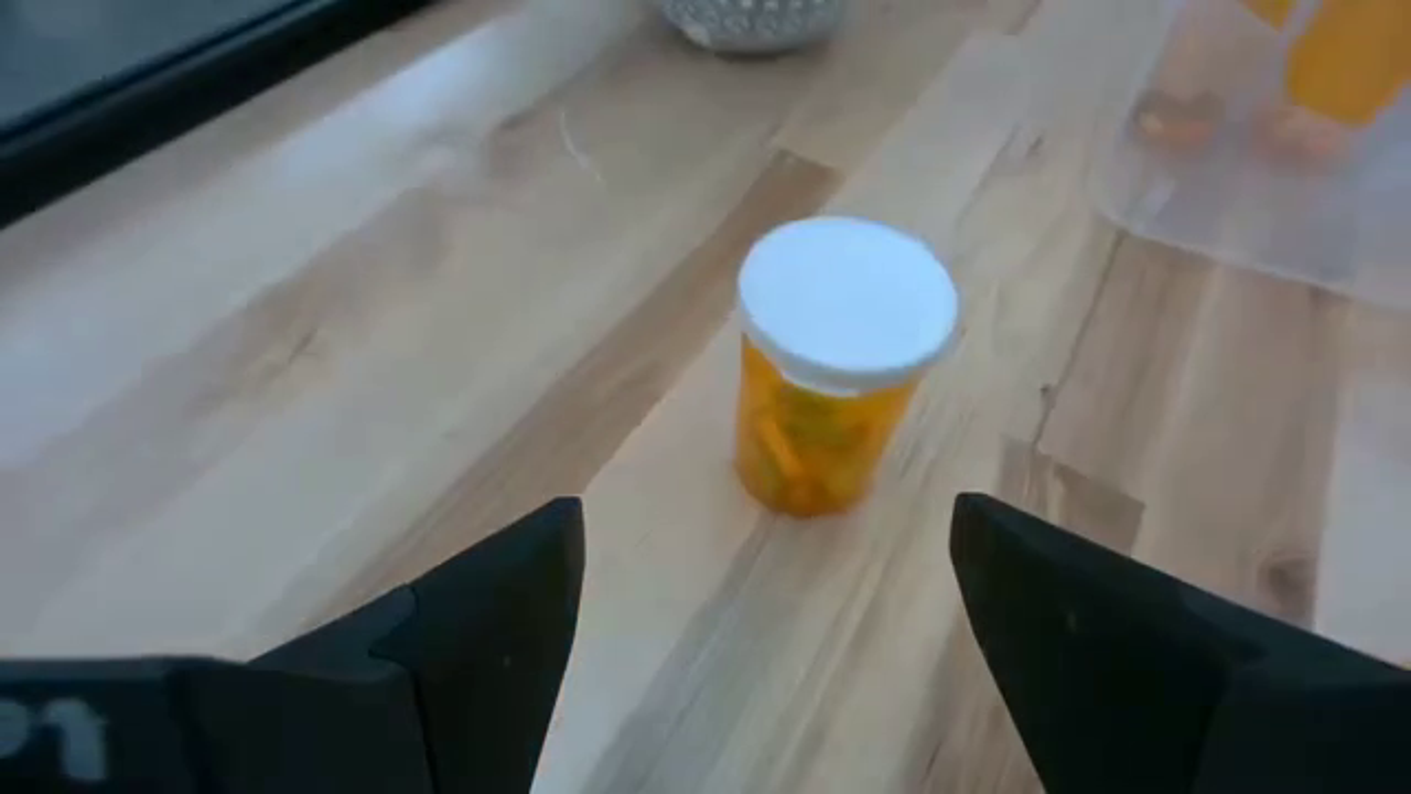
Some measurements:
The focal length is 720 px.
Question: Not the length, the width: how wide is the pill bottle at (849, 301)?
Answer: 3.9 centimeters.

Question: Estimate the actual length of the pill bottle at (849, 301).
Answer: 7.7 centimeters.

Question: Tell me the distance from the camera to the pill bottle at (849, 301).
Answer: 15.6 centimeters.

